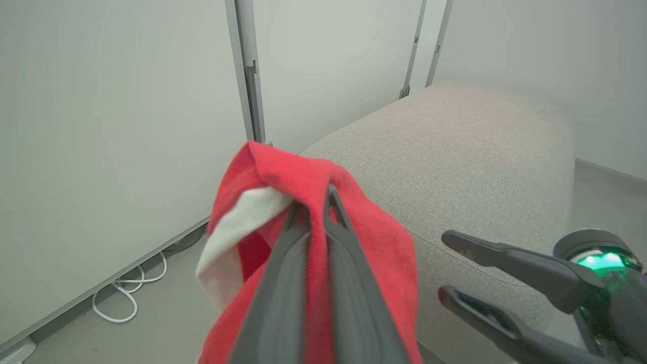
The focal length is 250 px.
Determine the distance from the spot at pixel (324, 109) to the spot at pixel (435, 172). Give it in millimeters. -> About 616 millimeters, straight-line.
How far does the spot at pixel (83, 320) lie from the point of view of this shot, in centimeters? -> Maybe 58.5 centimeters.
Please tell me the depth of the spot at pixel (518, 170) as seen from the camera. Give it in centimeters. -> Roughly 50.4 centimeters.
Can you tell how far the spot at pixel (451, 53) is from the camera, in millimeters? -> 1245 millimeters.
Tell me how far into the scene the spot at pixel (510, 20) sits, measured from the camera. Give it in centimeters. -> Roughly 101.6 centimeters from the viewpoint.
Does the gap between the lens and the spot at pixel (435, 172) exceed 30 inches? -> nope
